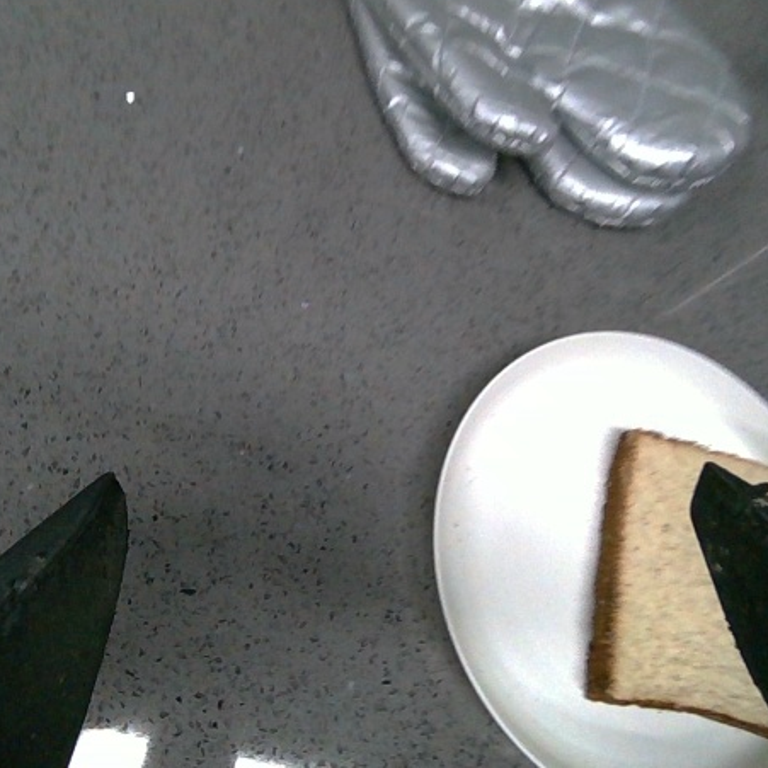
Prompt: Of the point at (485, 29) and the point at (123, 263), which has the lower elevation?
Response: the point at (123, 263)

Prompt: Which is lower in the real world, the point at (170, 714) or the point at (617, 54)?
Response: the point at (170, 714)

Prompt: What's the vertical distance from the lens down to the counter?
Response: approx. 25.5 cm

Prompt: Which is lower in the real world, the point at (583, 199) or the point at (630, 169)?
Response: the point at (583, 199)

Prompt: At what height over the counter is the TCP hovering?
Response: approx. 15.9 cm

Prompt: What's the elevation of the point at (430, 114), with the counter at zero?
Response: approx. 2.0 cm

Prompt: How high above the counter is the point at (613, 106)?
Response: approx. 4.5 cm

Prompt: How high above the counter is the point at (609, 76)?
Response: approx. 4.4 cm

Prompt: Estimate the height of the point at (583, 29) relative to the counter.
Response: approx. 3.9 cm

